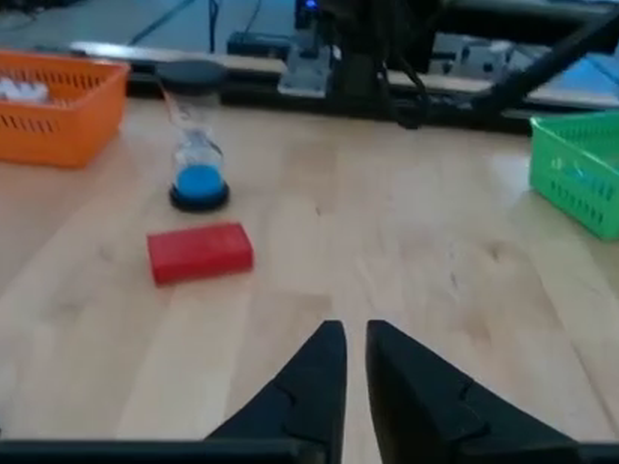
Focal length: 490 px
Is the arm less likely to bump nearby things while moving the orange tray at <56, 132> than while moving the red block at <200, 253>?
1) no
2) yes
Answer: 1) no
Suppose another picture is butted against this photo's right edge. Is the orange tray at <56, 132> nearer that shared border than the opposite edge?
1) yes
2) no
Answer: 2) no
